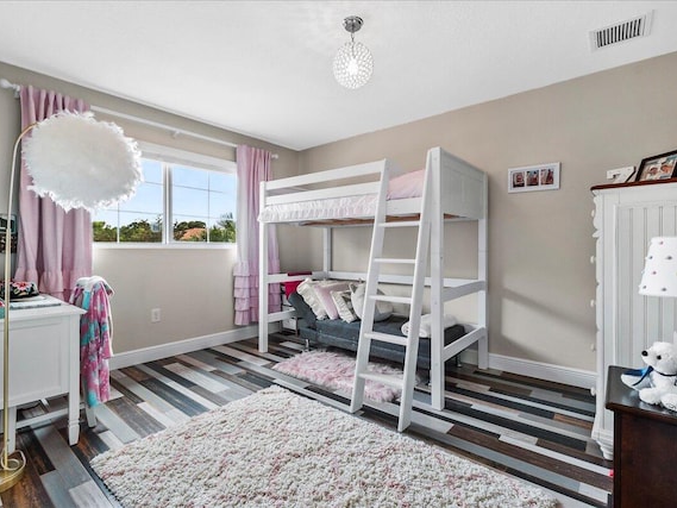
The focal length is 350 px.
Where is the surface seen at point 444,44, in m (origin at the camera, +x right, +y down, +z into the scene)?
(0.67, -1.32, 2.21)

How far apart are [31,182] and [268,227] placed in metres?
1.99

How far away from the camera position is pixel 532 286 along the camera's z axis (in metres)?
2.86

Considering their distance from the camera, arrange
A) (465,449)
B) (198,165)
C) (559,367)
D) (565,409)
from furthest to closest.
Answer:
1. (198,165)
2. (559,367)
3. (565,409)
4. (465,449)

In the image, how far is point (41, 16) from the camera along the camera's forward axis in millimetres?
1962

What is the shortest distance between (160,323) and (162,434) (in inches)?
61.1

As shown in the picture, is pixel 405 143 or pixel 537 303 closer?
pixel 537 303

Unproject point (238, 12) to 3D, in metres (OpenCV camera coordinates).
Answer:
(-0.55, -1.33, 1.93)

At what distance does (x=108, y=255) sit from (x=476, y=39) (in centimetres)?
321

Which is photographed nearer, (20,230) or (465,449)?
(465,449)

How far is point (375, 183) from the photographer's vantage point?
2.61 metres

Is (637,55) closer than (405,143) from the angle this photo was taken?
Yes

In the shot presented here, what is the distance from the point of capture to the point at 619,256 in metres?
1.76

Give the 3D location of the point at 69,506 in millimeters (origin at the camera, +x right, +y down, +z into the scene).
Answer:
(-1114, 1044, 1444)

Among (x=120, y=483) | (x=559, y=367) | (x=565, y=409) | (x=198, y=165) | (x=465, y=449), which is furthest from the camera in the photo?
(x=198, y=165)

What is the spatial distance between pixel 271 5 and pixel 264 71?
2.35 ft

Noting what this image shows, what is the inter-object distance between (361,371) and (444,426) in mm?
586

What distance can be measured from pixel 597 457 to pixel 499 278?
1.49 meters

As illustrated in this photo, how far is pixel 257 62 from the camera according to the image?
7.99 feet

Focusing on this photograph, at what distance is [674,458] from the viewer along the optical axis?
107cm

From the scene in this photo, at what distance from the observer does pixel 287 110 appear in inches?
129

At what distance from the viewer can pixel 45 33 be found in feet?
6.96

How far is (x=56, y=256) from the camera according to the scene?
2.56 metres
